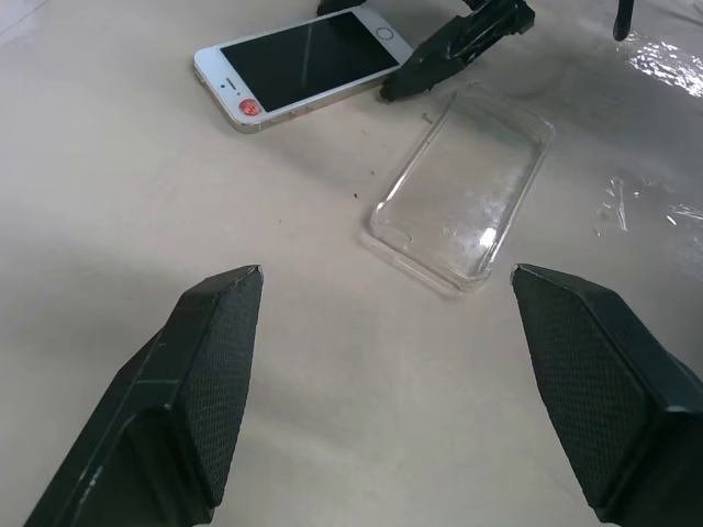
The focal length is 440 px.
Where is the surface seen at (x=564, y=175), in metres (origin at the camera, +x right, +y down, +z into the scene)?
(0.116, -0.049, 0.235)

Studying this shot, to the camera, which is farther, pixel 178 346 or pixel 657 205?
pixel 657 205

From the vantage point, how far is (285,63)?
232mm

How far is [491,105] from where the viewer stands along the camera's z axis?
0.824ft

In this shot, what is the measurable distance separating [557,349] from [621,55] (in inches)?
11.73

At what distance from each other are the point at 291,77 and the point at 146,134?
0.079 metres

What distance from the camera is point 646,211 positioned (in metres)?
0.232

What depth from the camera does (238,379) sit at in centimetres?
8.2

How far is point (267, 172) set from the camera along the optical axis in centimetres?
20.5

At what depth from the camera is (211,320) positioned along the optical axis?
71mm

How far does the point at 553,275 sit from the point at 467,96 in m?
0.193

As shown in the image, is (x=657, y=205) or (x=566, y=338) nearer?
(x=566, y=338)

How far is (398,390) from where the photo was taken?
0.553ft

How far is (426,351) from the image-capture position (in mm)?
178

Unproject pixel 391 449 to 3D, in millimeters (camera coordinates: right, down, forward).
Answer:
(15, 68, 158)

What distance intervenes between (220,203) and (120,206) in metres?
0.041

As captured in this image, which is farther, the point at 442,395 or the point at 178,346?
the point at 442,395
